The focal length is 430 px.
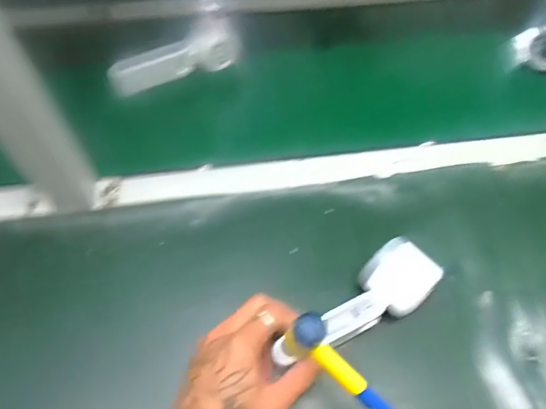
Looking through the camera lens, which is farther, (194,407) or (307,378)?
(307,378)

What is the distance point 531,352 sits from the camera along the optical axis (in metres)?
0.39

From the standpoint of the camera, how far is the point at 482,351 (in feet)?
1.28

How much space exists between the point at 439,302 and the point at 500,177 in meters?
0.18

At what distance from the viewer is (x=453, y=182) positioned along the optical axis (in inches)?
18.82

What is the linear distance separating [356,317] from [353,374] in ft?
0.20

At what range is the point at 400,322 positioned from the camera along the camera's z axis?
1.338ft

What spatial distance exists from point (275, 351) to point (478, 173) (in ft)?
1.01

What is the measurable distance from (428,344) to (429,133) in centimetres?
54.8

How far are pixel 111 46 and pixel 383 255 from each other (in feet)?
2.31

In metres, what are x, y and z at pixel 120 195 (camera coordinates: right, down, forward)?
(-0.165, -0.009, 0.465)

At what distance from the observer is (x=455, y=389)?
0.38 meters

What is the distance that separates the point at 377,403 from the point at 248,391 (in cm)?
9.4

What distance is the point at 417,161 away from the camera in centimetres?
50.3

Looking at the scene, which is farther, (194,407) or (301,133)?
(301,133)

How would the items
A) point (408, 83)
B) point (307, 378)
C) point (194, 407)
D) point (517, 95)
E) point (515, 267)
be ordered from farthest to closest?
point (408, 83) > point (517, 95) > point (515, 267) > point (307, 378) > point (194, 407)

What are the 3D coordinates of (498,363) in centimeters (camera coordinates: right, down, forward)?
(20.4, 14.5, 38.7)

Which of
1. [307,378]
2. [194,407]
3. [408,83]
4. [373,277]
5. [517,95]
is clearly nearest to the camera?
[194,407]

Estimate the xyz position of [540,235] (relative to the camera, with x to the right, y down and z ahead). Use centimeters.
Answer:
(28.8, 3.4, 46.0)

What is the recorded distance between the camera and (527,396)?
37.6 centimetres

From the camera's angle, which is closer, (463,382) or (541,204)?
(463,382)

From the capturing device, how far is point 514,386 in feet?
1.24

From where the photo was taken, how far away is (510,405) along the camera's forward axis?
0.37 m
